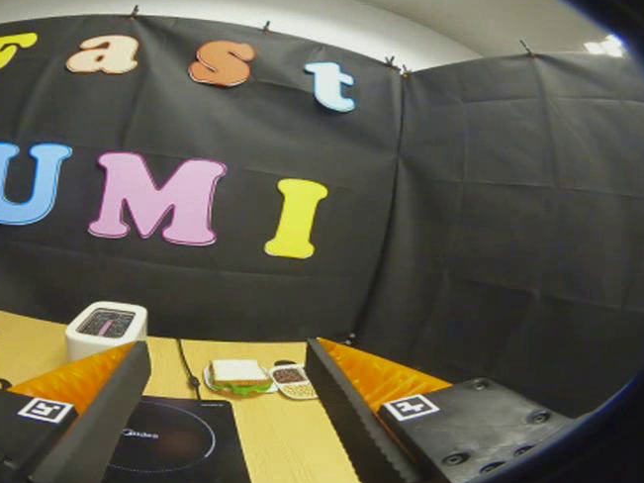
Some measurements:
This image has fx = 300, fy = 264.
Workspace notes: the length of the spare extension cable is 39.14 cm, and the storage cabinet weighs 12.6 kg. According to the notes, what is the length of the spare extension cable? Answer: The length of the spare extension cable is 39.14 cm.
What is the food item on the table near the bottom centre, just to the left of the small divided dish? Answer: A sandwich
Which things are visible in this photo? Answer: The photo shows colourful letters on a black cloth, a white device, a black cooktop, a sandwich, a small divided dish of food and two gripper fingers on or above a wooden table.
The point at x=339, y=381 is how far from the camera, in centimetres? Return JSON. Answer: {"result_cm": 10.4}
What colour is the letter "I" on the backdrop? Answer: The letter "I" is yellow.
